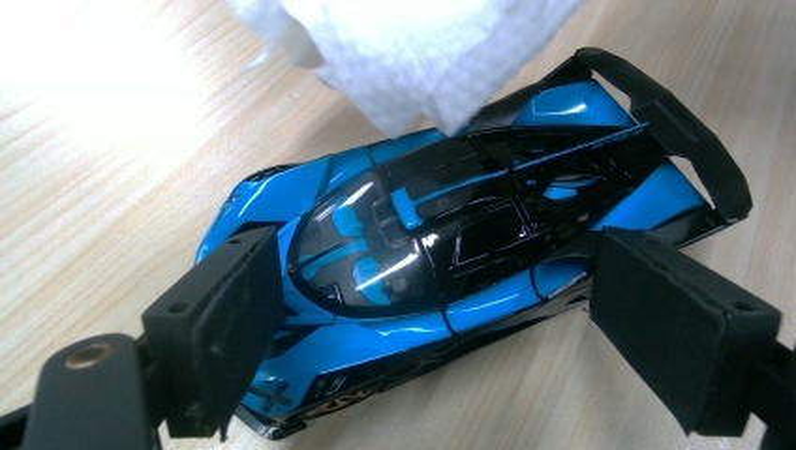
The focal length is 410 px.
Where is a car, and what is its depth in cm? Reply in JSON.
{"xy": [440, 227], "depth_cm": 9.1}
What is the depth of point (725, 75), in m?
0.171
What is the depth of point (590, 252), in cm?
9.3
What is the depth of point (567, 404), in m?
0.108
